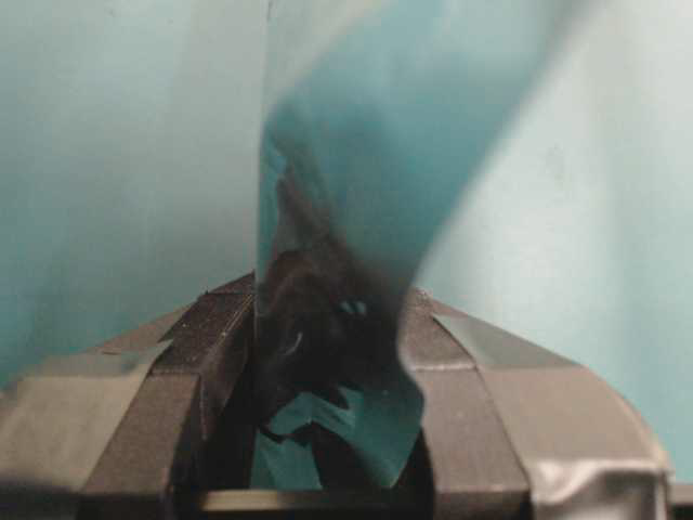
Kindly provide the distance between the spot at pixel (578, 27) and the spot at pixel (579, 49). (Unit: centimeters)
1cm.

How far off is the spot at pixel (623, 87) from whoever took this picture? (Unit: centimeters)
20cm.

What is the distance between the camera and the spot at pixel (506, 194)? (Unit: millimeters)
182mm.

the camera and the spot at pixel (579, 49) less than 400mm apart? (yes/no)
Yes.

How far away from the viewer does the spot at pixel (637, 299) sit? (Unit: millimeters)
171mm.

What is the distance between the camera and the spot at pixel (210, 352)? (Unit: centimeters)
9cm.

